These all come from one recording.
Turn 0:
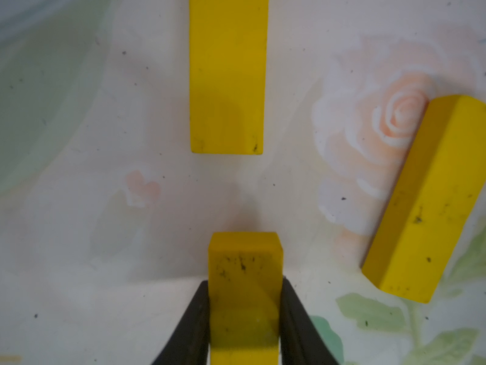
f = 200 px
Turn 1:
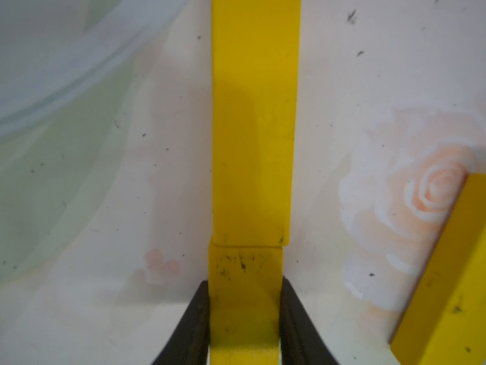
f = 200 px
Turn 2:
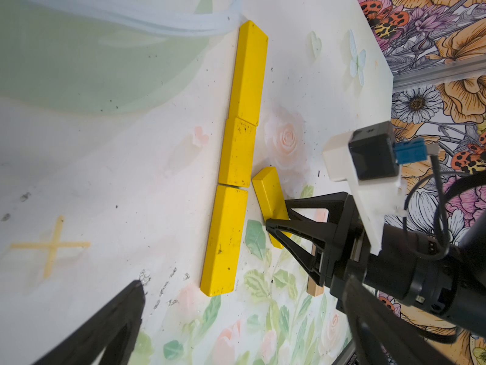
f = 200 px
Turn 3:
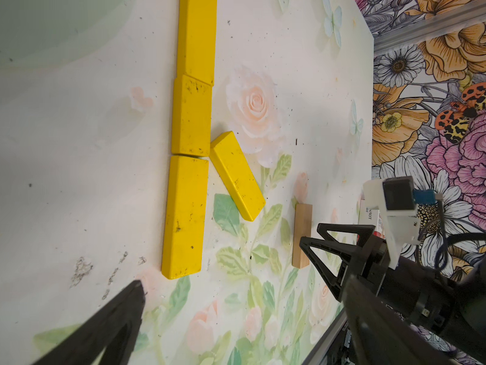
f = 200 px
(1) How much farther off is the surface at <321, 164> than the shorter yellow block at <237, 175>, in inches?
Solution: 6.0
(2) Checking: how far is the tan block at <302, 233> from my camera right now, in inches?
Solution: 12.0
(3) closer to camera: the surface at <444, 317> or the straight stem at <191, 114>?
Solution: straight stem at <191, 114>
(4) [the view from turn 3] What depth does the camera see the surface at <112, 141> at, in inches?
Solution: 5.4
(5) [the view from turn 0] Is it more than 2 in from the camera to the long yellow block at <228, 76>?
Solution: Yep.
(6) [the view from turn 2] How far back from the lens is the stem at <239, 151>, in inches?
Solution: 7.4
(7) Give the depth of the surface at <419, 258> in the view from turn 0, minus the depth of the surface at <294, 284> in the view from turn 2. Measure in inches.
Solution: -7.5
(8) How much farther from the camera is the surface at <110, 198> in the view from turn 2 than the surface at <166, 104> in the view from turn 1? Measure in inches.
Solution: 1.8
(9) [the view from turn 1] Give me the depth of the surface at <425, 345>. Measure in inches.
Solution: 3.6
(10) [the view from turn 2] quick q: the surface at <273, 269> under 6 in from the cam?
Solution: Nope.
